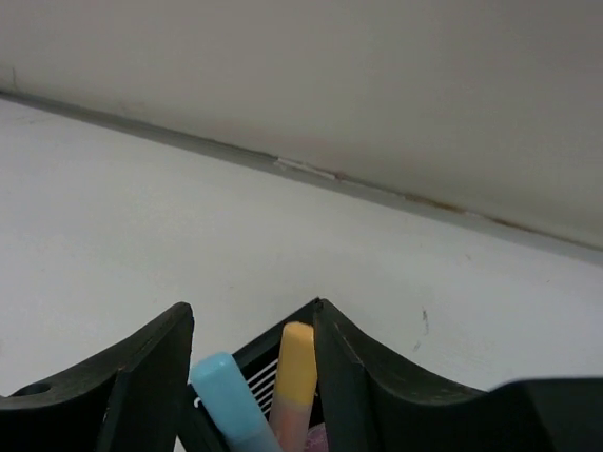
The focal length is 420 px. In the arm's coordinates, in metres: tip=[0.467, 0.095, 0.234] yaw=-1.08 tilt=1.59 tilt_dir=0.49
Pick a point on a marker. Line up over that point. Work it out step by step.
Marker: pixel (217, 379)
Going straight down, the gripper lands at: (278, 415)
Gap right in the image ≈ -0.028 m
Gap up in the image ≈ 0.007 m
Image right, in the arm's axes = (cos(yaw), sin(yaw)) = (cos(-1.08), sin(-1.08)) = (0.471, -0.882)
Image up, in the arm's axes = (-sin(yaw), cos(yaw)) = (0.882, 0.471)
Move = gap right · image right + gap up · image up = -0.028 · (0.471, -0.882) + 0.007 · (0.882, 0.471) = (-0.007, 0.028) m
Target = tip + move = (0.467, 0.095) + (-0.007, 0.028) = (0.460, 0.123) m
Length of the move = √((-0.007)² + 0.028²) = 0.029 m
Lined up to begin with (within 0.02 m)? 0.029 ≥ 0.02, so no
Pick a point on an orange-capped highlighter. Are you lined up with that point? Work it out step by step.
Orange-capped highlighter: pixel (297, 369)
Going straight down, the gripper lands at: (278, 415)
Gap right in the image ≈ 0.012 m
Gap up in the image ≈ 0.018 m
Image right, in the arm's axes = (cos(yaw), sin(yaw)) = (cos(-1.08), sin(-1.08)) = (0.471, -0.882)
Image up, in the arm's axes = (-sin(yaw), cos(yaw)) = (0.882, 0.471)
Move = gap right · image right + gap up · image up = 0.012 · (0.471, -0.882) + 0.018 · (0.882, 0.471) = (0.022, -0.002) m
Target = tip + move = (0.467, 0.095) + (0.022, -0.002) = (0.489, 0.093) m
Length of the move = √(0.022² + (-0.002)²) = 0.022 m
Lined up (within 0.02 m)? 0.022 ≥ 0.02, so no
